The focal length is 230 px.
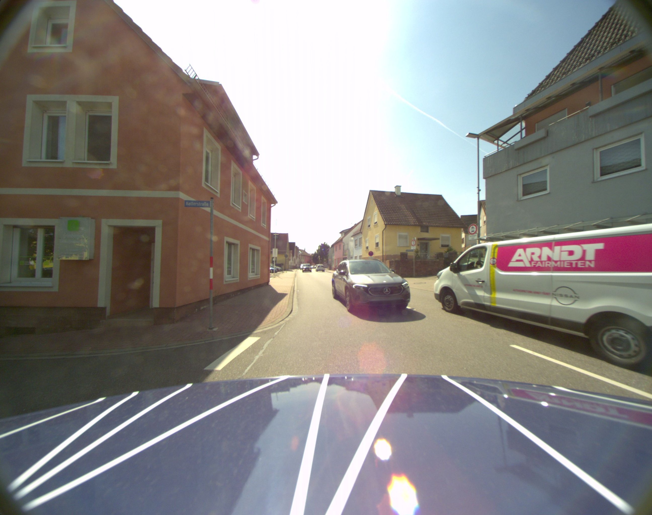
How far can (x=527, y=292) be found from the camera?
169 inches

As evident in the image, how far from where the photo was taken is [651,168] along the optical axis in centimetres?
727

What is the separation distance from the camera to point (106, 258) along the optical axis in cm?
558

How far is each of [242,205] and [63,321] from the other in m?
6.61

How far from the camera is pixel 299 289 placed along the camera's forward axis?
48.2 ft

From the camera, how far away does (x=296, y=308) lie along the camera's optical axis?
8.37m

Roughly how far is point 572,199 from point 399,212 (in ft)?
54.2

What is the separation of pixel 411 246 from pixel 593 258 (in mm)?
20715

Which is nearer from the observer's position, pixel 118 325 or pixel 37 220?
pixel 37 220

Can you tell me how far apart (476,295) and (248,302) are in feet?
24.7

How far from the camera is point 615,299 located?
10.3 ft

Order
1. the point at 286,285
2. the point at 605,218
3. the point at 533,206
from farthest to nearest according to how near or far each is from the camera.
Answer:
1. the point at 286,285
2. the point at 533,206
3. the point at 605,218

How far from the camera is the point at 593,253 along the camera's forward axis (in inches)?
134

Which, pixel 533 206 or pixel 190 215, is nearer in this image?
pixel 190 215

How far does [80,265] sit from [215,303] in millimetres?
3501

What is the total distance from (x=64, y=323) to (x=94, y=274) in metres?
1.12

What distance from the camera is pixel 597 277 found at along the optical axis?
3.33 metres

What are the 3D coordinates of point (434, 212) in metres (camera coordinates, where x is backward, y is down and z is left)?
(-26.24, -5.47, -12.33)

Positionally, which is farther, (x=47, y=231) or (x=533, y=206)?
(x=533, y=206)

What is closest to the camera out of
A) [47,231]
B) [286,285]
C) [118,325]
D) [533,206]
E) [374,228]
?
[47,231]

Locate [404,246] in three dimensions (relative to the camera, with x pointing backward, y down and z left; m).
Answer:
(-24.05, -1.40, -8.13)

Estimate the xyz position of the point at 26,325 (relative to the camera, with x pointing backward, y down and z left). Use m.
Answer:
(-4.90, 1.39, 6.44)

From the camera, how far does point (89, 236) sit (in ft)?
17.0
